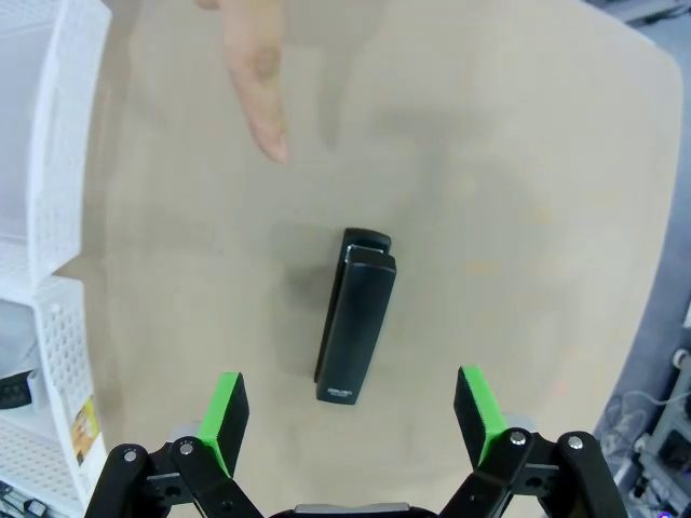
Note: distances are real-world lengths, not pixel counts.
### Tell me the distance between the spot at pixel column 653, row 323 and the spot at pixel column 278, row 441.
That's roughly 155.9 cm.

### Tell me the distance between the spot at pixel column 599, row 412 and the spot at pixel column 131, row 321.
That's roughly 44.5 cm.

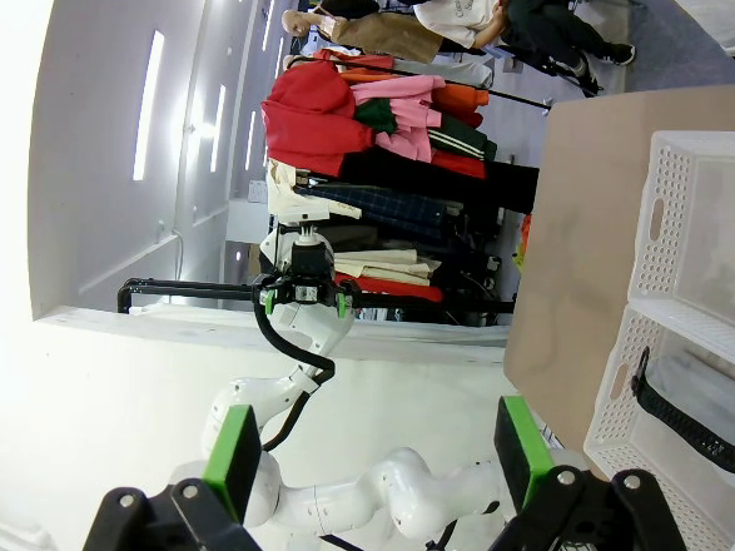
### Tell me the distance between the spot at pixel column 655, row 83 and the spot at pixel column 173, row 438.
That's roughly 246.5 cm.

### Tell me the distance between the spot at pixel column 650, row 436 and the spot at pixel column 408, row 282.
That's roughly 150.3 cm.

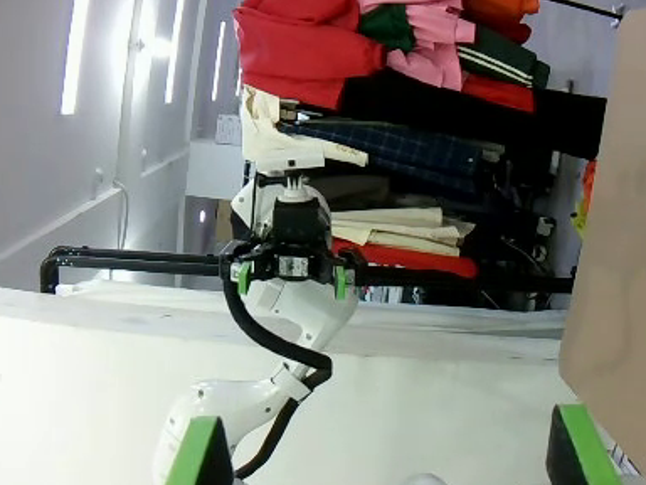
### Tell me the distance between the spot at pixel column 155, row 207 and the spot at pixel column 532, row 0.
That's roughly 334.8 cm.

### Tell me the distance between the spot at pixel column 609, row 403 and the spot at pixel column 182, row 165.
That's roughly 454.6 cm.

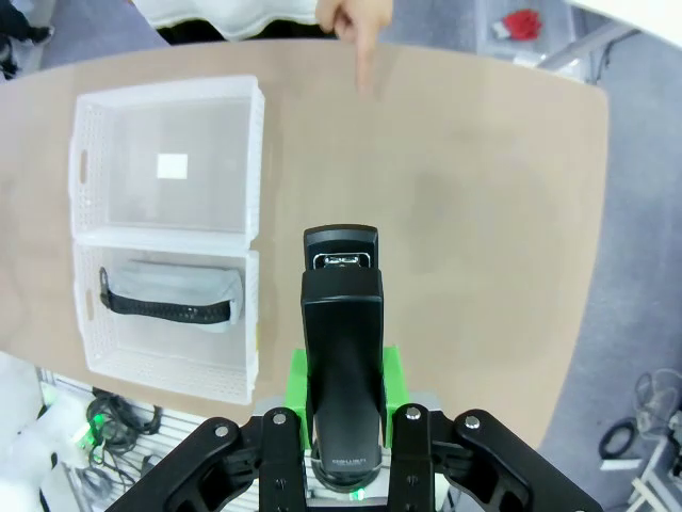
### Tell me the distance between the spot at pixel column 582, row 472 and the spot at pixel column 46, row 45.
That's roughly 323.7 cm.

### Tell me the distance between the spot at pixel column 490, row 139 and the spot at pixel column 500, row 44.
That's roughly 103.3 cm.

